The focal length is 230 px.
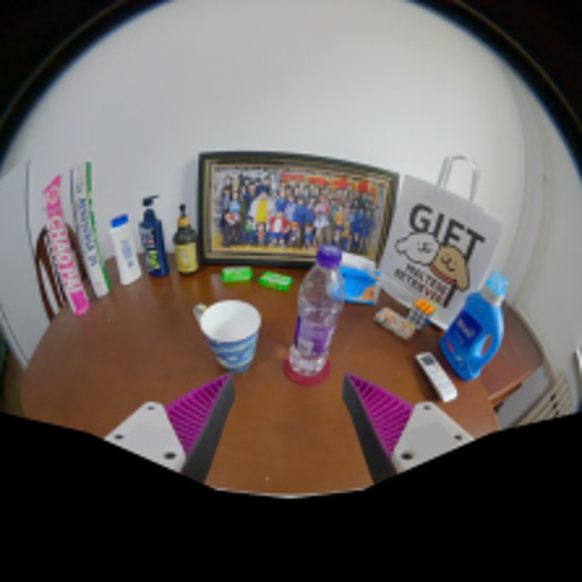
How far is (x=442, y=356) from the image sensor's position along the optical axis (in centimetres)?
44.5

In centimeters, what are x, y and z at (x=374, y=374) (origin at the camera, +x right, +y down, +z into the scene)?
(16.3, 16.3, 40.4)

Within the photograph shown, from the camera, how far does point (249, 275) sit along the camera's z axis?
24.63 inches

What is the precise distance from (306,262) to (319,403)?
1.468 ft

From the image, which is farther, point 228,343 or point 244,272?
point 244,272

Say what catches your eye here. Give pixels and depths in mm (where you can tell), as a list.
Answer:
- round wooden table (285, 424): 310 mm
- blue detergent bottle (476, 327): 351 mm
- white gift bag (437, 254): 487 mm
- white mug (230, 335)
- clear water bottle (314, 319)

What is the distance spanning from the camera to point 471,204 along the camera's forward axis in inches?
14.55

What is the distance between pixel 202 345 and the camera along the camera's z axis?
16.60 inches

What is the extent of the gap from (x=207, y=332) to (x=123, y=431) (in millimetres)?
270

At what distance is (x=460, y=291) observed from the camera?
1.481 feet

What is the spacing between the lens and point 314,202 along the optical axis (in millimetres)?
635

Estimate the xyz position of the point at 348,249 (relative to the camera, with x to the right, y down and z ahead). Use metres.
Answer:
(0.184, -0.134, 0.707)

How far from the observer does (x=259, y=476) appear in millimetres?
232

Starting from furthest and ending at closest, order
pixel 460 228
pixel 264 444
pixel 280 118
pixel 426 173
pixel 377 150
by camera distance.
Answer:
1. pixel 426 173
2. pixel 377 150
3. pixel 280 118
4. pixel 460 228
5. pixel 264 444

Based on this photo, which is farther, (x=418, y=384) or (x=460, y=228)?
(x=460, y=228)

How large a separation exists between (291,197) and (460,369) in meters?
0.637

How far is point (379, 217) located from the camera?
26.67 inches

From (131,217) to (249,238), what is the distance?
1.502 feet
